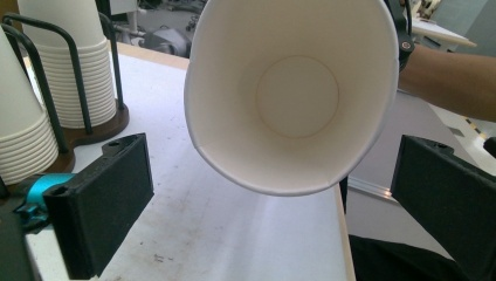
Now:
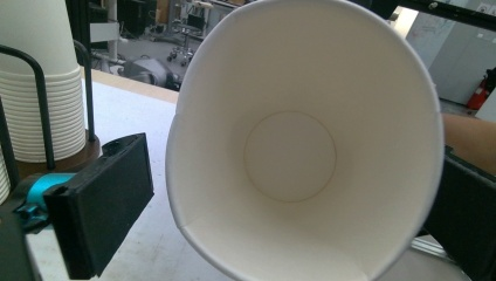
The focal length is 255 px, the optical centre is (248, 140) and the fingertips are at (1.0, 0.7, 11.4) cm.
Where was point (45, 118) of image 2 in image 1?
[80, 88]
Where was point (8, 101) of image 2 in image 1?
[49, 72]
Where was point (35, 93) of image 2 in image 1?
[70, 64]
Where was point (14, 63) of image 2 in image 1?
[50, 37]
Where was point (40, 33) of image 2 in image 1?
[69, 7]
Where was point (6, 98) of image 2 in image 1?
[46, 70]
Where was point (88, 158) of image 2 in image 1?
[119, 125]
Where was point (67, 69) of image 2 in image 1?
[95, 41]
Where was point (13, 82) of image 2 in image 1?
[51, 55]
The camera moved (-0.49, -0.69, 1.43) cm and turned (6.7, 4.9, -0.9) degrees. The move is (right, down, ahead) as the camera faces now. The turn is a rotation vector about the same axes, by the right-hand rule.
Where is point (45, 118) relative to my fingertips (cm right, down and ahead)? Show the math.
Same point in image 1: (80, 88)
Lens distortion: small
Without the rotation = (80, 88) rotated by (-6.7, -4.9, 0.9) degrees = (51, 113)
Parallax in x = 51 - 45 = 6 px, too small to triangulate
Depth ≈ 24.1 cm
Right of the camera ≈ -19.5 cm
Down from the camera ≈ -2.1 cm
Offset = (right, down, depth) - fingertips = (-19.5, -2.1, 24.1) - (1.0, 0.7, 11.4) = (-20.5, -2.8, 12.7) cm
Between the fingers? no
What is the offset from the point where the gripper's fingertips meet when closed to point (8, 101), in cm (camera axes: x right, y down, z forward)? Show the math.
Same point in image 1: (49, 72)
Lens distortion: small, but the parallax is too slight for a reliable depth
Depth ≈ 23.2 cm
Right of the camera ≈ -22.0 cm
Down from the camera ≈ -3.6 cm
Offset = (right, down, depth) - fingertips = (-22.0, -3.6, 23.2) - (1.0, 0.7, 11.4) = (-23.0, -4.3, 11.8) cm
Between the fingers? no
